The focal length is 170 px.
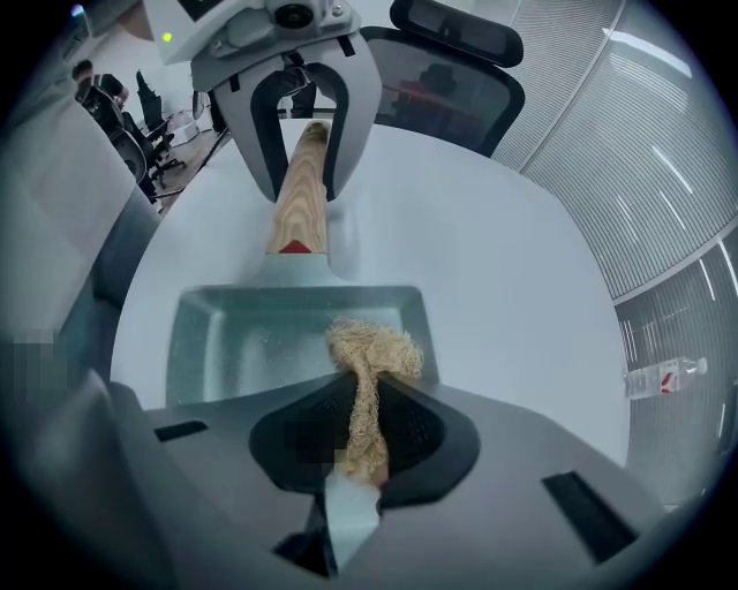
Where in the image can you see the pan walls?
(190, 335)

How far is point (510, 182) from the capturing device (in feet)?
0.978

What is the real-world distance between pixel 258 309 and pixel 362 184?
0.180 m

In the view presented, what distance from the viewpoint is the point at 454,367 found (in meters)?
0.124

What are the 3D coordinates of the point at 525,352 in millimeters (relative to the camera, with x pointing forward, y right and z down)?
(138, 156, 62)

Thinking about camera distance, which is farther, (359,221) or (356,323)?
(359,221)

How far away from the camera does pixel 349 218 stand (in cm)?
17.0

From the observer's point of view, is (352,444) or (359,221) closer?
(352,444)

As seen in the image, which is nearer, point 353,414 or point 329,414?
point 329,414

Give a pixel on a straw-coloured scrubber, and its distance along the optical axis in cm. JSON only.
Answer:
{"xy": [377, 347], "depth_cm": 11.1}

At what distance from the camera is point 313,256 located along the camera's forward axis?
0.102 meters

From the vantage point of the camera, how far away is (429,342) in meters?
0.103

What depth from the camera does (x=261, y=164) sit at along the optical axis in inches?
3.64

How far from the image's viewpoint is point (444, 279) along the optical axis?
0.516 feet

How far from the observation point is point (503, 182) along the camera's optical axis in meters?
0.286

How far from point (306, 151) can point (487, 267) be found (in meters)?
0.210

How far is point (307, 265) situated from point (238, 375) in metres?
0.091

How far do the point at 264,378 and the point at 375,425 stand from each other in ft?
0.257

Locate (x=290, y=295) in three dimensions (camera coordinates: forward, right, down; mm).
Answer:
(102, -50, 3)
